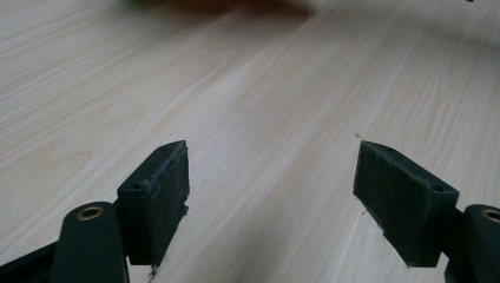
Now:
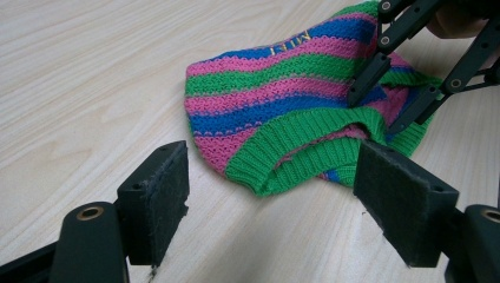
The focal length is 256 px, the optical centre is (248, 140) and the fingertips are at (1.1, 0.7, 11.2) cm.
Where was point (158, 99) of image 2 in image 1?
[162, 99]
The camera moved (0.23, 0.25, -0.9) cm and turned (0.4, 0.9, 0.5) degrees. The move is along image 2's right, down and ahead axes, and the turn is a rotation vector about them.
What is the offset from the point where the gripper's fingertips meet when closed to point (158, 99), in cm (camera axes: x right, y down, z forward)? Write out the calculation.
In image 1: (162, 99)
Lens distortion: small
With the camera's turn undone = (162, 99) rotated by (-0.4, -0.9, -0.5) degrees = (157, 101)
Disparity in y = 101 - 99 = 2 px, too small to triangulate
Depth ≈ 18.9 cm
Right of the camera = (x - centre x) × depth / focal length = (158 - 248) × 18.9 / 256 = -6.6 cm
Down from the camera = (y - centre y) × depth / focal length = (99 - 140) × 18.9 / 256 = -3.0 cm
From the fingertips = (right, down, depth) - fingertips = (-6.6, -3.0, 18.9) - (1.1, 0.7, 11.2) = (-7.7, -3.7, 7.7) cm
Between the fingers? no
